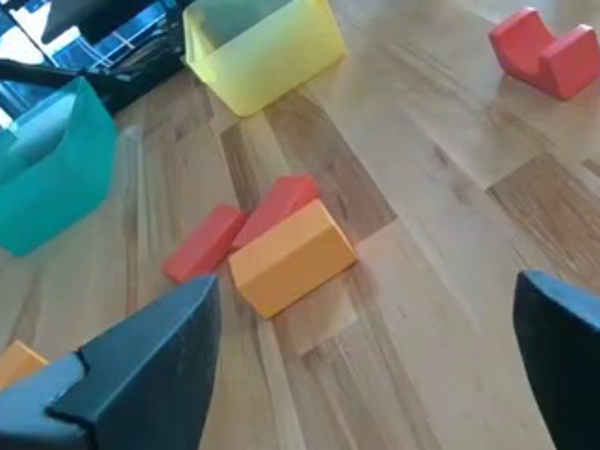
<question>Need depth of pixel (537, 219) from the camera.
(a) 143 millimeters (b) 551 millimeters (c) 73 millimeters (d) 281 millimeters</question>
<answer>(d) 281 millimeters</answer>
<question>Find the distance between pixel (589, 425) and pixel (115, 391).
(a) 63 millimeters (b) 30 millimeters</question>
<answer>(a) 63 millimeters</answer>
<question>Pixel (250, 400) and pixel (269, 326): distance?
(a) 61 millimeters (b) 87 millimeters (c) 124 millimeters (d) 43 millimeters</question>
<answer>(d) 43 millimeters</answer>
